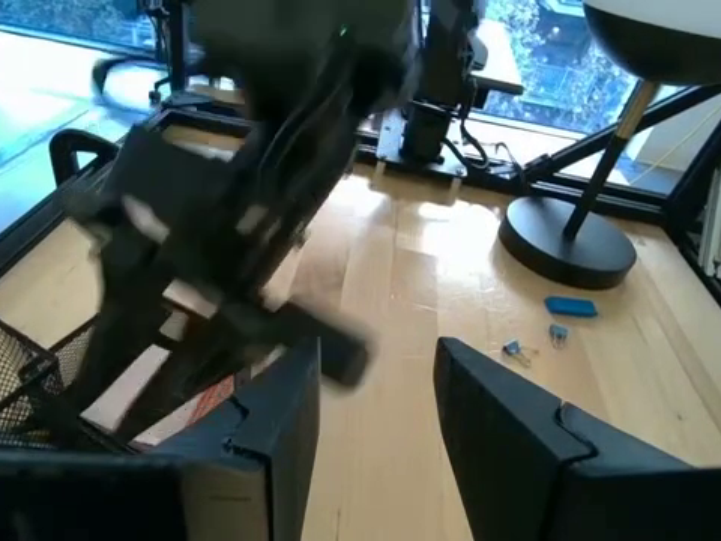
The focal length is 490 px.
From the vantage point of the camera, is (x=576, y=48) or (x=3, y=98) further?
(x=576, y=48)

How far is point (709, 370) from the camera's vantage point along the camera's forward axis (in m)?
0.476

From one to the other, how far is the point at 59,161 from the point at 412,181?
0.438 m

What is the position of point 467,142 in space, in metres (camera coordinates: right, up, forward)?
(0.153, 0.186, 0.720)

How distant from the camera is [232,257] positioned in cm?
20.5

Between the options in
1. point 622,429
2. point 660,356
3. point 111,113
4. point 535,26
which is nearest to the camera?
point 622,429

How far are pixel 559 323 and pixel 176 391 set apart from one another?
0.384 meters

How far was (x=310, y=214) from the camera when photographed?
0.254 metres

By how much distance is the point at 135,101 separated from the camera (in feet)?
8.774

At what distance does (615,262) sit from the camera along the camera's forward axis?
0.547m

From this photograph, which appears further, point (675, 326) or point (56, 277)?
point (675, 326)

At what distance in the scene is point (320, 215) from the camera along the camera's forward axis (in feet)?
1.829

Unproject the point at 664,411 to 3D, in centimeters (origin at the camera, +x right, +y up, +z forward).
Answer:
(25.1, -11.7, 42.1)

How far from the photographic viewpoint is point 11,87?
99.48 inches

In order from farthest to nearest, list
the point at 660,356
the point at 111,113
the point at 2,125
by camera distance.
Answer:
1. the point at 111,113
2. the point at 2,125
3. the point at 660,356

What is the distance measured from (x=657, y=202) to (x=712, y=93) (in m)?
0.171

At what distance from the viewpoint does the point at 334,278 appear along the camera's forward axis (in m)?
0.473

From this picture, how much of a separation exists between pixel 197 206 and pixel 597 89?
11.295 ft

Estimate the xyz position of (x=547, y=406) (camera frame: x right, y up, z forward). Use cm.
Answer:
(2.7, -2.0, 7.3)

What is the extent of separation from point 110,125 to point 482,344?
8.317 feet

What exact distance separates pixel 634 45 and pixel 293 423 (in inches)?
18.39

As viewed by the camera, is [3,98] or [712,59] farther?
[3,98]

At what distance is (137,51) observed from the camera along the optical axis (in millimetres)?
3148
